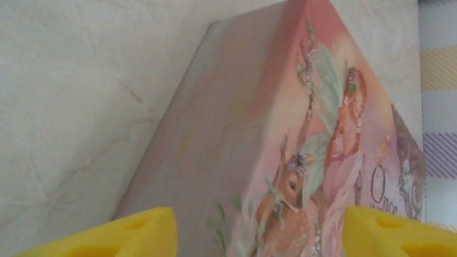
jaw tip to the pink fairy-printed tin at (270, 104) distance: 6.8 centimeters.
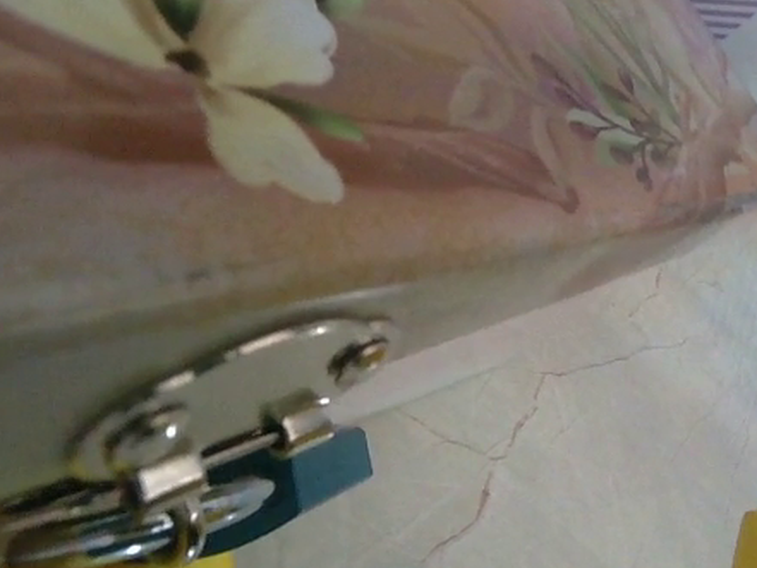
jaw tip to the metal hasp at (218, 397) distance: 4.9 centimeters.
